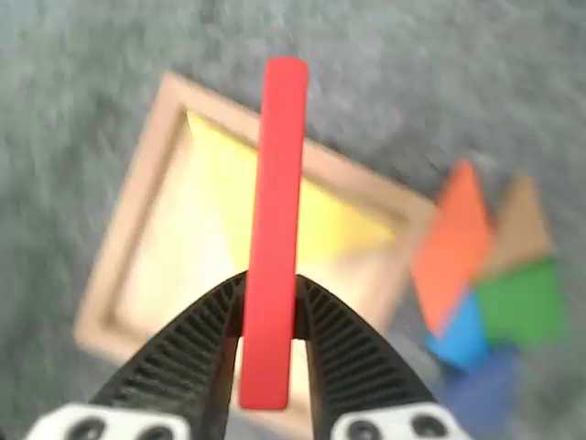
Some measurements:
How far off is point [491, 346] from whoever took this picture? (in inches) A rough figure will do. 8 in.
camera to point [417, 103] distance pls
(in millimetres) 183 mm.
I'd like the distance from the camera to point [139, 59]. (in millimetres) 195 mm.
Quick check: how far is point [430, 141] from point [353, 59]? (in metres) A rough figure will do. 0.05 m.
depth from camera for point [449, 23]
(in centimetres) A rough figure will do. 18 cm.
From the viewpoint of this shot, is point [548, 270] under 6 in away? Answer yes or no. No.
